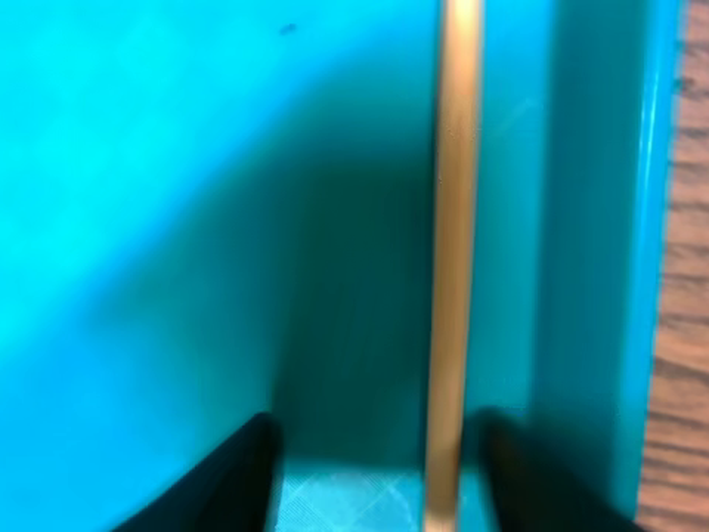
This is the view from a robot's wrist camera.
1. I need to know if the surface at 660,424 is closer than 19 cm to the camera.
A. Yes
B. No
A.
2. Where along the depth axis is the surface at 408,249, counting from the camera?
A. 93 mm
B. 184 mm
A.
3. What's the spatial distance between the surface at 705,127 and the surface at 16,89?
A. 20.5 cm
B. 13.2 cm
B.
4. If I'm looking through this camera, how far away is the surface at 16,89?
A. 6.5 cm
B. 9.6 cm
B.
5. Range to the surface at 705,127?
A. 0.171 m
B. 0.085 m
B.
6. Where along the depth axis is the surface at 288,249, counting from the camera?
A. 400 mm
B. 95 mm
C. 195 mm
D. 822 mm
B.
